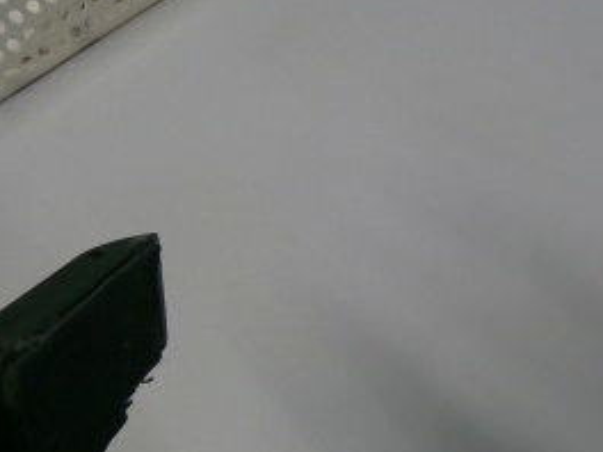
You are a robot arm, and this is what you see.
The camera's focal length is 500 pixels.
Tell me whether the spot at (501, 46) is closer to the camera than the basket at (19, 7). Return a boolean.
True

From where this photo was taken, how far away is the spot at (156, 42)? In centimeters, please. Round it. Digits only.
39

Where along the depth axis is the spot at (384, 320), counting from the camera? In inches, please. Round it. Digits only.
7

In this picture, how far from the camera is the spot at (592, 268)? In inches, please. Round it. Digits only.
7

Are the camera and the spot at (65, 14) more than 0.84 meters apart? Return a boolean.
False

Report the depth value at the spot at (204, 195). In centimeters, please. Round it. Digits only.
27

